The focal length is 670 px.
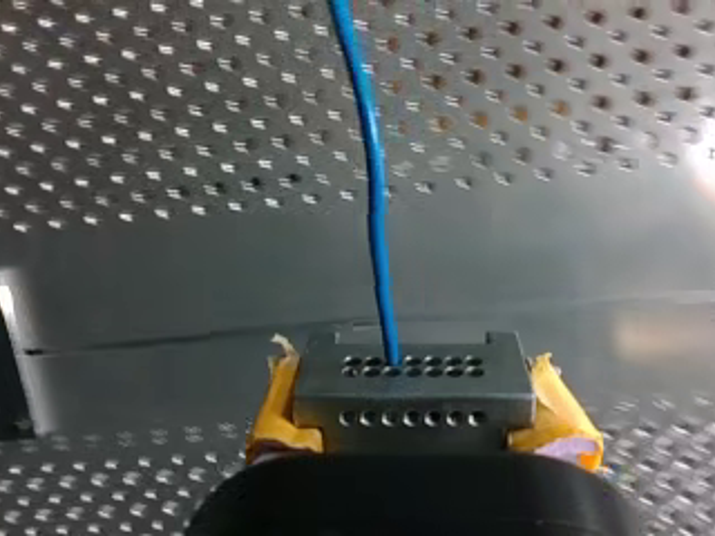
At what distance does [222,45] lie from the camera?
346mm

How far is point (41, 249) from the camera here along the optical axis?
14.95 inches

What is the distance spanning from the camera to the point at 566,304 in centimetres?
34.5

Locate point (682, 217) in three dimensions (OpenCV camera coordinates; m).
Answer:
(0.163, -0.025, 0.329)

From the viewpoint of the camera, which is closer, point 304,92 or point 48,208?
point 304,92

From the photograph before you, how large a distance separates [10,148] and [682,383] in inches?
14.82

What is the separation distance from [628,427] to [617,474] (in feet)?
0.091

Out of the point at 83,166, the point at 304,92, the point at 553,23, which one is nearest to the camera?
the point at 553,23

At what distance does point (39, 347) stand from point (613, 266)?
31.7 centimetres

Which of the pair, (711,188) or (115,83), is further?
(115,83)

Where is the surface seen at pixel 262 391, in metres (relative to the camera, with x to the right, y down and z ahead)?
(-0.053, 0.069, 0.378)

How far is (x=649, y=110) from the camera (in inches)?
12.71

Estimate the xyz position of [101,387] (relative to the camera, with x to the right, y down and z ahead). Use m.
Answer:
(-0.144, 0.068, 0.391)

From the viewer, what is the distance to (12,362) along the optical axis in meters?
0.391

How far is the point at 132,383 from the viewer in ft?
1.271

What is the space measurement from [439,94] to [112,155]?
0.173 m

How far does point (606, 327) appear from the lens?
1.127 ft

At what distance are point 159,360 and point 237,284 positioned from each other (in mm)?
64

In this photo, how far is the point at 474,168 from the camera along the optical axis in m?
0.339

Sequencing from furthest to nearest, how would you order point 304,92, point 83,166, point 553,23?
point 83,166
point 304,92
point 553,23

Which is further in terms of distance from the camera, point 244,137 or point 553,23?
point 244,137

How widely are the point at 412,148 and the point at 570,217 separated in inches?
3.46

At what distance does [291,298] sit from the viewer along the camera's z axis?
365 mm
